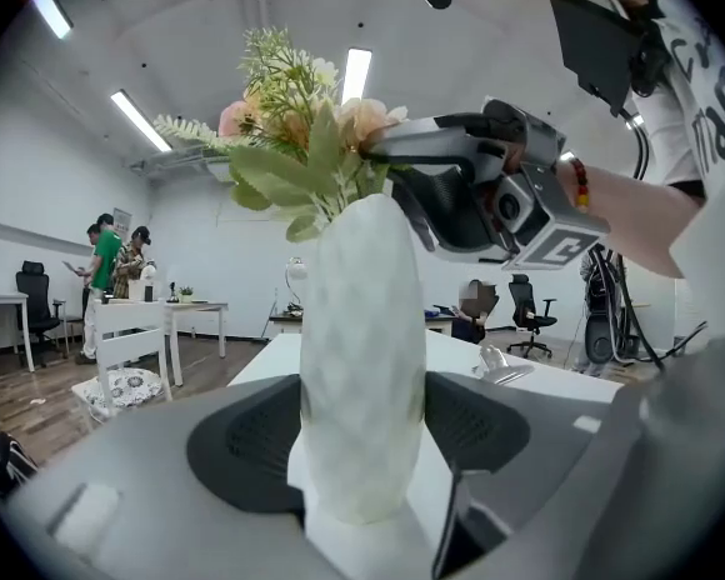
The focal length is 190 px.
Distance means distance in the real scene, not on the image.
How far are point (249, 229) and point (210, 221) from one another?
2.645 feet

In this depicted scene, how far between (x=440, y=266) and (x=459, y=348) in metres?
3.41

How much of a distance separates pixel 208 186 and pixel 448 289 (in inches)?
203.99

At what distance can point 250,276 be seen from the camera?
9.647 feet

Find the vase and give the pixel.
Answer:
[361, 341]

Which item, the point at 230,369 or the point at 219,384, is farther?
the point at 230,369

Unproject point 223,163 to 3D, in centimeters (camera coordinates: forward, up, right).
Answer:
(219.9, 196.4, -219.0)

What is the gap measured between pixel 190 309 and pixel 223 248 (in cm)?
178.1

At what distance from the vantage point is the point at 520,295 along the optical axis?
2.43m

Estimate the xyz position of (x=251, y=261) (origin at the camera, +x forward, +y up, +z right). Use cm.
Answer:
(294.9, 47.2, -189.4)

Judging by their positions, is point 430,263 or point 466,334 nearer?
point 466,334

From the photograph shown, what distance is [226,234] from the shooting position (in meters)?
2.85

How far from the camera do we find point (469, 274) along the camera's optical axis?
12.274 feet

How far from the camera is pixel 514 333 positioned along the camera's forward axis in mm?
3384

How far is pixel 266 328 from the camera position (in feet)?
9.78

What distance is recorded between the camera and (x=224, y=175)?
250.4 centimetres

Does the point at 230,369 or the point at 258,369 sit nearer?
the point at 258,369

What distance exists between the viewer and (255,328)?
2958 millimetres
